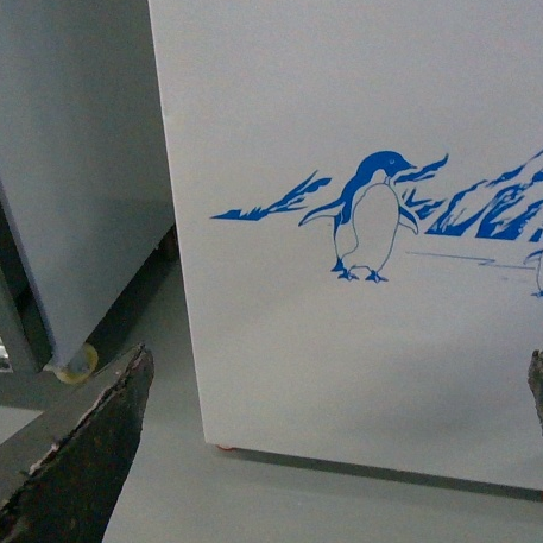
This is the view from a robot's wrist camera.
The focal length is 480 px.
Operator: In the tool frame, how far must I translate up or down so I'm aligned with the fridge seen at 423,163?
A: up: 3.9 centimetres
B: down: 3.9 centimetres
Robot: B
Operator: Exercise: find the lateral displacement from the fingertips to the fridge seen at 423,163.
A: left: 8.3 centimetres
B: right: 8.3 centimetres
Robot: B
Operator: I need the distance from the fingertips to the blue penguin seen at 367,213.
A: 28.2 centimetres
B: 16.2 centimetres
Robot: A
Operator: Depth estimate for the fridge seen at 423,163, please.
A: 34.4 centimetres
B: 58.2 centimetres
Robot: A
